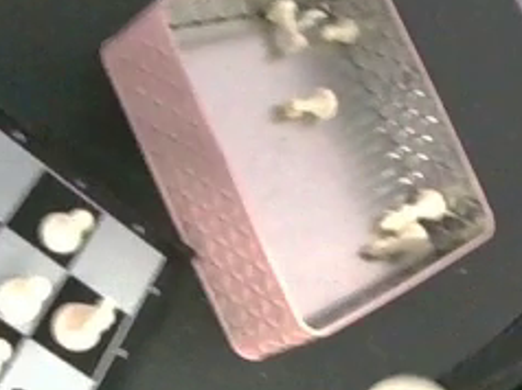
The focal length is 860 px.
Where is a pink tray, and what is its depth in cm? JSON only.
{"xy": [275, 204], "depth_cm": 45.0}
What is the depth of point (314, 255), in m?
0.457
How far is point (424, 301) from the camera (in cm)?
50.9
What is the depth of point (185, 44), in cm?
44.9
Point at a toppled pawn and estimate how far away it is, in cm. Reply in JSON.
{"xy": [66, 233], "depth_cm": 34.2}
